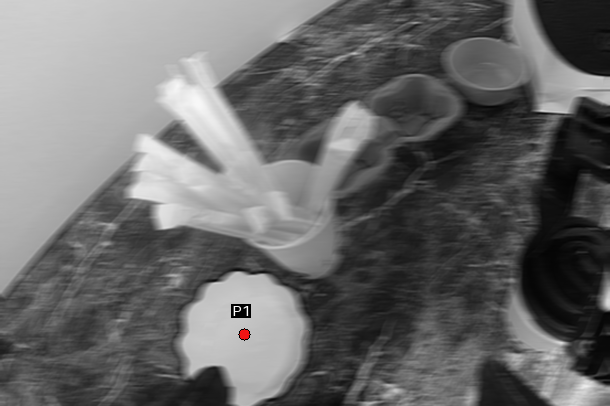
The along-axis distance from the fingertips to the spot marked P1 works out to 20.2 cm.
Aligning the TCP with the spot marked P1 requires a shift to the left.
